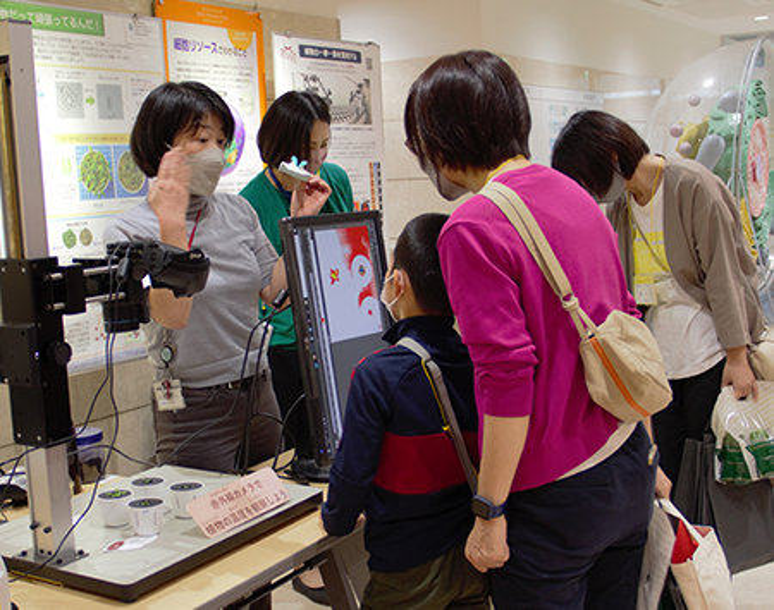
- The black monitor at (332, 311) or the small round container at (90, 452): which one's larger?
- The black monitor
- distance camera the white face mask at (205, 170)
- 2.33 m
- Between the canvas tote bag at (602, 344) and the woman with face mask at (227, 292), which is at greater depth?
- The woman with face mask
